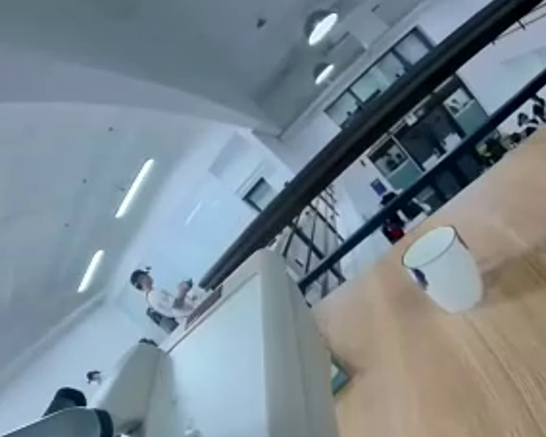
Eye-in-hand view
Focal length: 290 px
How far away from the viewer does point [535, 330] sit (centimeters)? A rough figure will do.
Around 22 cm.
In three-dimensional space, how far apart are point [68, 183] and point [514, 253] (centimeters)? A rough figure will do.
Around 522 cm.
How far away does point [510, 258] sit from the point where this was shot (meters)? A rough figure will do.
Around 0.32 m.
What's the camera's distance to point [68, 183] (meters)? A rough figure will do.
Around 4.14 m.
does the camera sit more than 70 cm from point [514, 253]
No.
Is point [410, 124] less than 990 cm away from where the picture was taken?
Yes.
